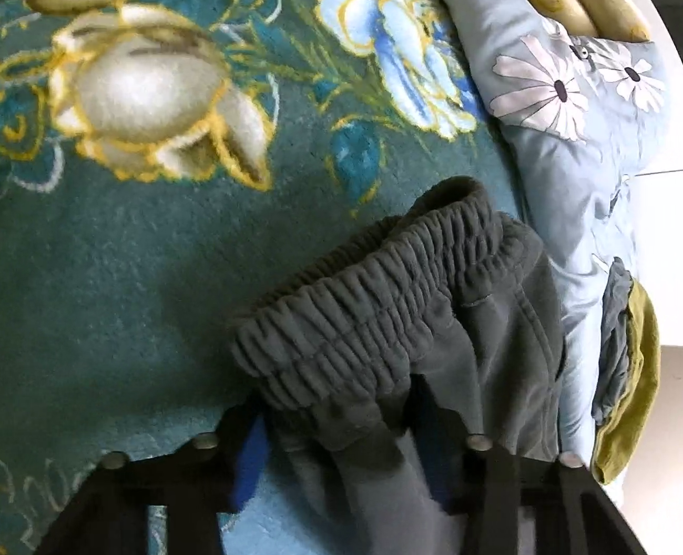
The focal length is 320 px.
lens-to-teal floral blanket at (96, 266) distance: 9.6 cm
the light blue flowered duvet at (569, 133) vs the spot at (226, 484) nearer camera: The spot at (226, 484)
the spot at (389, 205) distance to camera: 18.3 cm
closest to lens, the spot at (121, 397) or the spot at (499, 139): The spot at (121, 397)
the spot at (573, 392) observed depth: 31.9 cm
